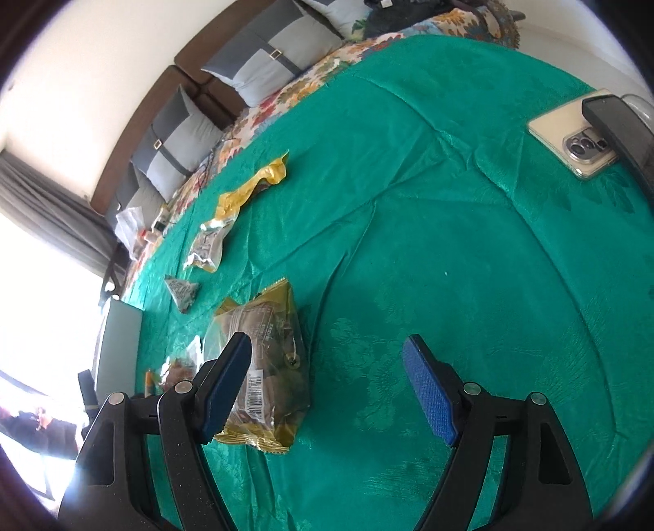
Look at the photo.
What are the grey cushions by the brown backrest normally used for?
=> resting or leaning against
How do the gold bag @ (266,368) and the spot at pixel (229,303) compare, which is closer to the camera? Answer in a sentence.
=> The gold bag @ (266,368) is nearer.
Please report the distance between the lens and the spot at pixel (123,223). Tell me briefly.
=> Depth: 124.9 cm.
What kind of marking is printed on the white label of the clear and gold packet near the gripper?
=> a barcode
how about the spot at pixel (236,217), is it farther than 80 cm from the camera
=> No
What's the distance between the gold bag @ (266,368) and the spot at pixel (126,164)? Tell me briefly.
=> Estimated: 176.6 cm.
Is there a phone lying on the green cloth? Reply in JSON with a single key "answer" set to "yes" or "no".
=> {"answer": "yes"}
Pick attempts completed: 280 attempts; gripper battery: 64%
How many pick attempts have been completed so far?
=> 280 attempts
